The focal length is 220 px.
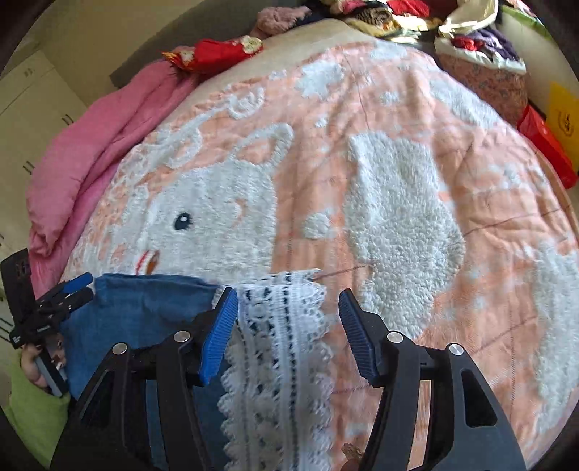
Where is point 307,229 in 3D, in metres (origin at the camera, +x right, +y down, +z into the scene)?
(0.015, -0.006, 0.161)

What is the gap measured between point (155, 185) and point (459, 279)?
1.320 ft

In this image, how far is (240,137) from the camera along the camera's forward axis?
286 millimetres

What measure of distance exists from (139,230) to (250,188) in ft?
0.62

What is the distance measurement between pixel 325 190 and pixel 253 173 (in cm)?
9.4

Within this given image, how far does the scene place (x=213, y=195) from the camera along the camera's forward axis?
24.2cm

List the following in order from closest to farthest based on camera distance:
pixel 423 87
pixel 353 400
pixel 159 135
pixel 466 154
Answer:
pixel 353 400
pixel 466 154
pixel 423 87
pixel 159 135

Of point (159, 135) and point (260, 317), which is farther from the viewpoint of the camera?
point (159, 135)

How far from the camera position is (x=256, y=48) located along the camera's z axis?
0.70m

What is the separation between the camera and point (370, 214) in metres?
0.15

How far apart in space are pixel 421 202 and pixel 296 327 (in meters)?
0.12

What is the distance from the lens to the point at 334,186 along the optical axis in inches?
6.68

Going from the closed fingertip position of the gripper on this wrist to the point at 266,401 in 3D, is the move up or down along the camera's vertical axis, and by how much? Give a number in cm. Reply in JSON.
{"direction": "down", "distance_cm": 5.6}

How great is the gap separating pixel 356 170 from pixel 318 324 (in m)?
0.12

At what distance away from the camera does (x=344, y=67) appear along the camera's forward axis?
30.4 centimetres

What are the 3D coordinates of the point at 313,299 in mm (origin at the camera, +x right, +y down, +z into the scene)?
(15, 35, 124)

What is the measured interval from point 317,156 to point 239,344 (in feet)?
0.56

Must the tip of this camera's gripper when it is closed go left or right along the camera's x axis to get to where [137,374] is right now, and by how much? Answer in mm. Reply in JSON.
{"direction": "left", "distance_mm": 56}

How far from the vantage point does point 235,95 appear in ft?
1.35

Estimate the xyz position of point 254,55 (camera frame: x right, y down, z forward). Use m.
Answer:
(-0.137, -0.772, 0.699)

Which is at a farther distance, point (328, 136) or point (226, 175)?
point (226, 175)

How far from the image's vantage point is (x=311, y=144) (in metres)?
0.21

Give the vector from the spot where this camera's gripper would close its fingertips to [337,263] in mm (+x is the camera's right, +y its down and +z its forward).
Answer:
(31, -20, 12)

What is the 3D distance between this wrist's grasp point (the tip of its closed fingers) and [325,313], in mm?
24

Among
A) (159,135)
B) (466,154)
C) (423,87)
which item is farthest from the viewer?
(159,135)

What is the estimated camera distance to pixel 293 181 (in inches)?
7.61

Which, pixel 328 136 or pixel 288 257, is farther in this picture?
pixel 328 136
